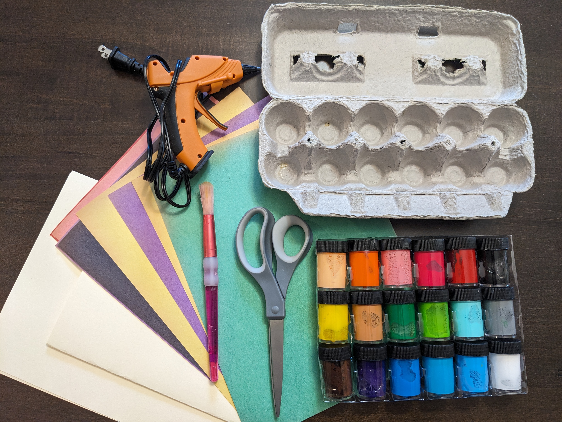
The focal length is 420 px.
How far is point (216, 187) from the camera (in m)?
0.464
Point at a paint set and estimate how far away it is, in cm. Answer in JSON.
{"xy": [418, 318], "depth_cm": 43.5}
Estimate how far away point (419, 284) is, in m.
0.432
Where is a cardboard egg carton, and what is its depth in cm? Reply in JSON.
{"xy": [395, 111], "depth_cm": 45.3}
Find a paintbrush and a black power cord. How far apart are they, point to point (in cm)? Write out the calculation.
Paintbrush: at (211, 276), depth ~ 43.1 cm
Black power cord: at (164, 146), depth ~ 43.3 cm
Gap in the image plane ~ 14.2 cm
Depth gap = 43.3 - 43.1 = 0.2 cm
Total distance = sqrt(gap in the image plane**2 + depth gap**2) = sqrt(14.2**2 + 0.2**2) = 14.2 cm
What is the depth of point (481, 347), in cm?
41.8
